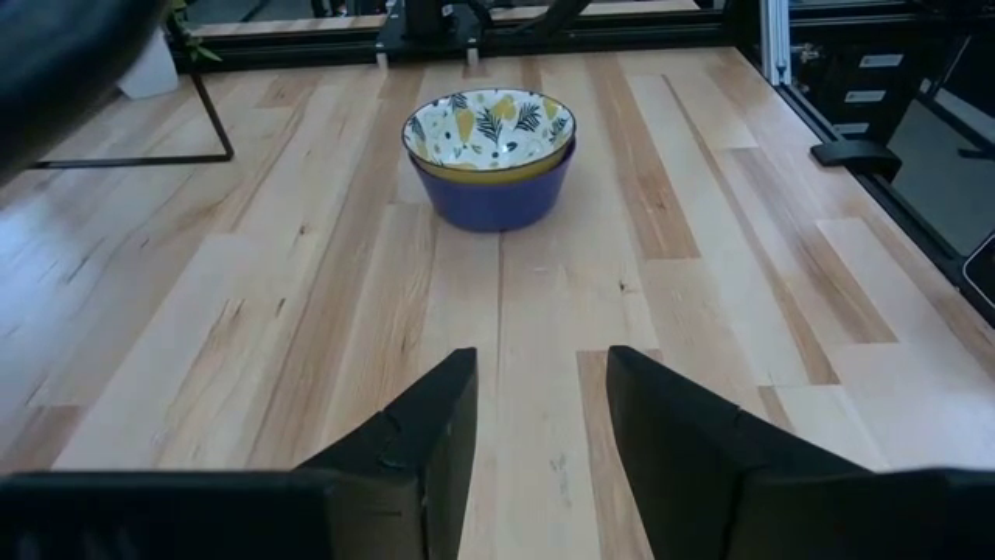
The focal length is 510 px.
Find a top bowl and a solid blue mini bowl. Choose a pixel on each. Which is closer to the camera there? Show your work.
Top bowl: pixel (488, 137), depth ≈ 40.3 cm
Solid blue mini bowl: pixel (478, 207), depth ≈ 33.6 cm
Comparison: 33.6 < 40.3
Answer: solid blue mini bowl
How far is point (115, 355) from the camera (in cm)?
29.4
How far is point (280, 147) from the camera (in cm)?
46.8
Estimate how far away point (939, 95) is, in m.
2.23
